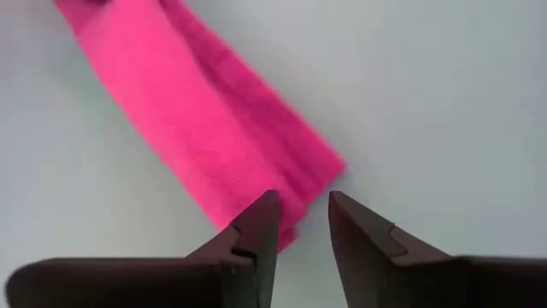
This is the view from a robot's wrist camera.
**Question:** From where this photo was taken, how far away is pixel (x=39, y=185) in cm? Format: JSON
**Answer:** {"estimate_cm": 21.8}

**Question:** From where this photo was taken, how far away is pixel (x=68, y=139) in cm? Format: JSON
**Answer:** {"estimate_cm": 21.9}

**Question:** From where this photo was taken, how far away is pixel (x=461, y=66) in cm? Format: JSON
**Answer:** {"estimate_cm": 13.7}

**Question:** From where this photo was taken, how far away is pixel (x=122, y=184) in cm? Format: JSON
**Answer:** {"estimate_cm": 20.4}

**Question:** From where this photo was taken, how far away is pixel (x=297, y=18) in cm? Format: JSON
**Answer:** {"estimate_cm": 16.7}

